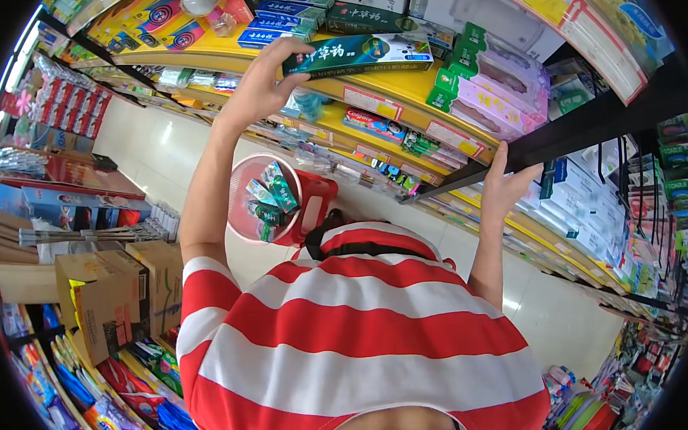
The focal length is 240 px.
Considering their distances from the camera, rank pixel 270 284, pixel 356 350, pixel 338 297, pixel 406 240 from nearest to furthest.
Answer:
1. pixel 356 350
2. pixel 338 297
3. pixel 270 284
4. pixel 406 240

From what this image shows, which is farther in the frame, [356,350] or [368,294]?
[368,294]

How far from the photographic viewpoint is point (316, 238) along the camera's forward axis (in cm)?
47.1

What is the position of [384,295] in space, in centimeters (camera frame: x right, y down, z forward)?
(4.5, 9.1, 25.5)

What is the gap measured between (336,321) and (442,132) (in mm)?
294

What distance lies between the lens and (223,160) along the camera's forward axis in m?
0.27

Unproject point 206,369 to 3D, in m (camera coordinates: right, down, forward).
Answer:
(-0.108, 0.122, 0.136)

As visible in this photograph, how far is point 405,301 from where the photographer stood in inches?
9.66

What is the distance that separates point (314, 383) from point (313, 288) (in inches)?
4.70

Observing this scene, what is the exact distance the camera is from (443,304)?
0.788 ft

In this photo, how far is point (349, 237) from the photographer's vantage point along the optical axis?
0.43 meters

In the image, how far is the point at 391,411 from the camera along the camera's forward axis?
0.13 metres

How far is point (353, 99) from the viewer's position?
339 mm

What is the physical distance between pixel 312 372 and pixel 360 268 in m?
0.17

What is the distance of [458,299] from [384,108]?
0.929ft

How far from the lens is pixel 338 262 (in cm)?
32.3

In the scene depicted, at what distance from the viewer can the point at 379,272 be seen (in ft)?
0.99

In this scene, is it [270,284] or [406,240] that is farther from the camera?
[406,240]

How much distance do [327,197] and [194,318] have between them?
3.457ft

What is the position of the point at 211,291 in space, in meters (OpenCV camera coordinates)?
(-0.144, 0.084, 0.223)

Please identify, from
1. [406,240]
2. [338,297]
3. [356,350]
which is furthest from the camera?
[406,240]

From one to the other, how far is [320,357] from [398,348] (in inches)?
2.68
